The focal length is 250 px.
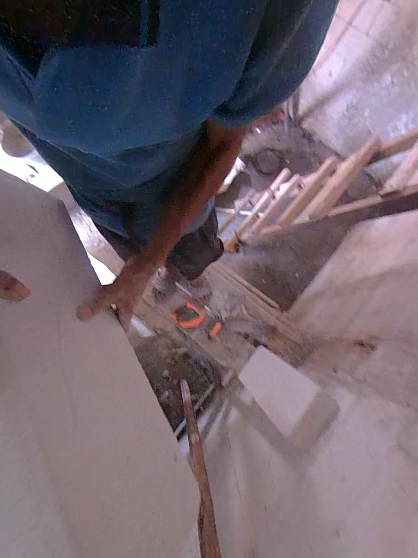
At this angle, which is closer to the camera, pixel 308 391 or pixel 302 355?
pixel 308 391

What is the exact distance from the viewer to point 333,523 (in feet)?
1.941

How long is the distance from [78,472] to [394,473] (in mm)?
661

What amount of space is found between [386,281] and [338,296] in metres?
0.465

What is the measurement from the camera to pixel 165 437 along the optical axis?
0.371 meters

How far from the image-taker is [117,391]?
1.124 feet

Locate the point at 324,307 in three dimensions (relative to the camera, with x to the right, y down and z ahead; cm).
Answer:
(83.4, 20.8, 180.2)

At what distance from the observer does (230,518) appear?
2.803 feet

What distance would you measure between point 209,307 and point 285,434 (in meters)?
0.687

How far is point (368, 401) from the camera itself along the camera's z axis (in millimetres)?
775

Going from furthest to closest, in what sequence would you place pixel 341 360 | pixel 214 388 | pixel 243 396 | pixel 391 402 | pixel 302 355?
pixel 214 388 → pixel 243 396 → pixel 302 355 → pixel 341 360 → pixel 391 402

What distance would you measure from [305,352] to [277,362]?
0.802 ft

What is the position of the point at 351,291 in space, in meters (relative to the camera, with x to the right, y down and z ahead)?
(0.889, 0.076, 1.562)

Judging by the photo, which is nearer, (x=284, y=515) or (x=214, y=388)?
(x=284, y=515)

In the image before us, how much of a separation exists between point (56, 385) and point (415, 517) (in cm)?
67.1

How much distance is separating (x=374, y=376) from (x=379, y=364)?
0.158ft

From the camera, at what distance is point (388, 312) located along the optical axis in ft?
3.475

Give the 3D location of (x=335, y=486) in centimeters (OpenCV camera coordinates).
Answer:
(33.2, 54.3, 65.5)

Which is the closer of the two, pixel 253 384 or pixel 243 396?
pixel 253 384

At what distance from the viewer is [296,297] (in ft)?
8.546

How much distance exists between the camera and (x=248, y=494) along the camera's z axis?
888 mm

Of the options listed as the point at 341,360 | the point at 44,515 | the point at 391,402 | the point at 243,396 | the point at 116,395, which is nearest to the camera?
the point at 44,515

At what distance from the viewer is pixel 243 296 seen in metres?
1.397
